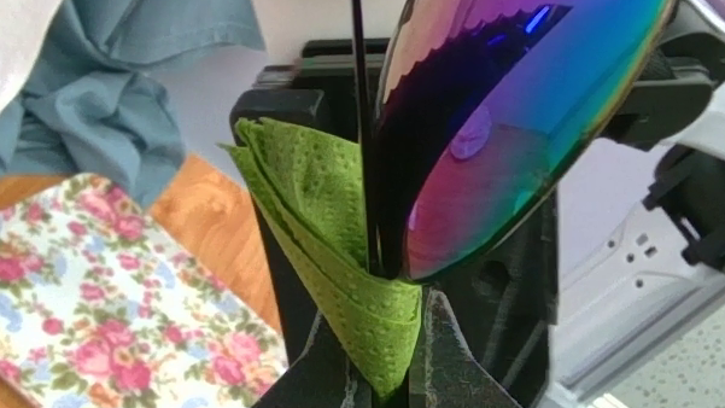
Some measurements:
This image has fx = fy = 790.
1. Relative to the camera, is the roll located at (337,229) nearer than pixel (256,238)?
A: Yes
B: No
A
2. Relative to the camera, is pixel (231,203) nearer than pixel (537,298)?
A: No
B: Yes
A
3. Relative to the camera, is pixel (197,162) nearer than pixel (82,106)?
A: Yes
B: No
B
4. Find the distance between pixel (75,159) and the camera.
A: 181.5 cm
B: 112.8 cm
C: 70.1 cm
C
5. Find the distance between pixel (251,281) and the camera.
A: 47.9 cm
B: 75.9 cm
B
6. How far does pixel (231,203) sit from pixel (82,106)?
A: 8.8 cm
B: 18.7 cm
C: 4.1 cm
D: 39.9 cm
B
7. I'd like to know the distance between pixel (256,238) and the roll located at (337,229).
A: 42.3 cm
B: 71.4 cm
B
